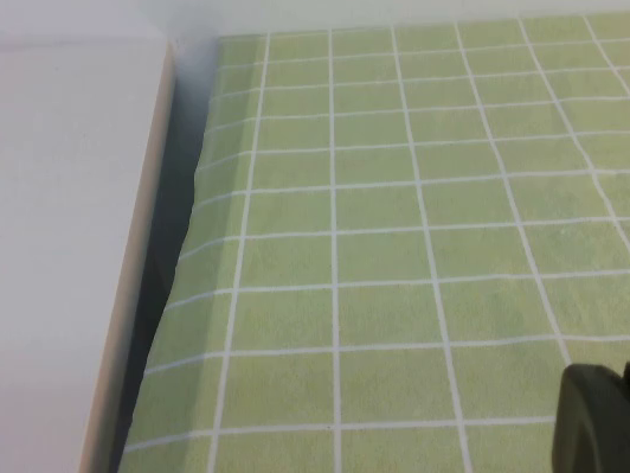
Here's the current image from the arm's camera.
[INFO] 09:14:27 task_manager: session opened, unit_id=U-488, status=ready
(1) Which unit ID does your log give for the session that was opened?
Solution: U-488
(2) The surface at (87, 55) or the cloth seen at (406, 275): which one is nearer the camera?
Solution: cloth seen at (406, 275)
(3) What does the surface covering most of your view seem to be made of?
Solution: Fabric
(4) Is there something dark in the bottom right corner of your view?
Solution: Yes, there is.
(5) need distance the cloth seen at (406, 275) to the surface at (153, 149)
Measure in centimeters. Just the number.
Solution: 21.0
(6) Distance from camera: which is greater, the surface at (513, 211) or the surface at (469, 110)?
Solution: surface at (469, 110)
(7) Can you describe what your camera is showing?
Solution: A green surface with a grid of white lines fills most of the view, with a pale, flat-topped object along the left side and a dark gripper part at the bottom right.
